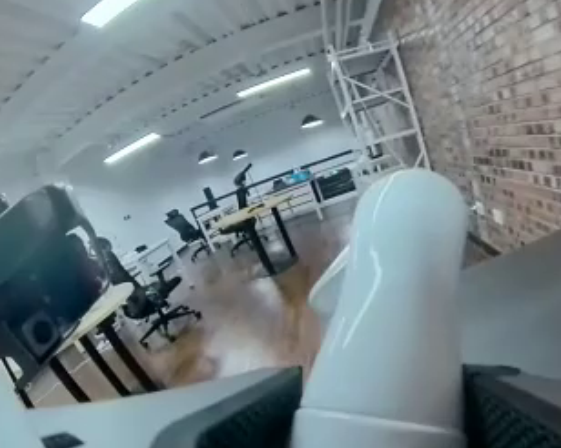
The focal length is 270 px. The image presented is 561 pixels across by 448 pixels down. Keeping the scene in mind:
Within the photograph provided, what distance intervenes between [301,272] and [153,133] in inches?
168.66

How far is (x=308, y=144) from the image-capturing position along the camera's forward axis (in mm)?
4813

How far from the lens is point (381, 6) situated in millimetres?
2193

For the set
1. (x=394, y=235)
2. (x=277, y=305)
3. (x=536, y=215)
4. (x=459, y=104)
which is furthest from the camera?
(x=277, y=305)

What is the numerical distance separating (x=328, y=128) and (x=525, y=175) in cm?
402.7

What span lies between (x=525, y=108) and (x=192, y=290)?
4.04 m

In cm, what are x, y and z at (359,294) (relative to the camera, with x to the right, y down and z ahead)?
(2.7, 2.5, 9.2)

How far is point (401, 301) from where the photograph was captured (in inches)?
3.27

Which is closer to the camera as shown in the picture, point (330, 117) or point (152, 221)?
point (330, 117)

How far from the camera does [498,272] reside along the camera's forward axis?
39.9 centimetres

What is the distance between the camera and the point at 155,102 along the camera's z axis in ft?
13.46

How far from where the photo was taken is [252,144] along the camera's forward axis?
5.07m

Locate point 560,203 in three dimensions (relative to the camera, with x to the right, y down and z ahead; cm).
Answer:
(112.8, -10.0, 74.1)

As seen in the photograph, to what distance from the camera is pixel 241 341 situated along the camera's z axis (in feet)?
6.88

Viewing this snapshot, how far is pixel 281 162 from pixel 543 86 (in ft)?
14.63

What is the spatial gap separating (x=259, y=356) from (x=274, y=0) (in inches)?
146.12

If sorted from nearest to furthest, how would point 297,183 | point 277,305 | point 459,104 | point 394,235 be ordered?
1. point 394,235
2. point 459,104
3. point 277,305
4. point 297,183

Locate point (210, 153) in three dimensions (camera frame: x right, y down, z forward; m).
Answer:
(-1.318, -1.272, 5.234)

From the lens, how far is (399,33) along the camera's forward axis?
200.4cm

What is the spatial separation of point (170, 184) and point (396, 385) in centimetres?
595.6

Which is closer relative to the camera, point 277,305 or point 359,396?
point 359,396

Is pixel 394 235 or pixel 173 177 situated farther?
pixel 173 177

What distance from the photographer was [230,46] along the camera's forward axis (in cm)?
357.8
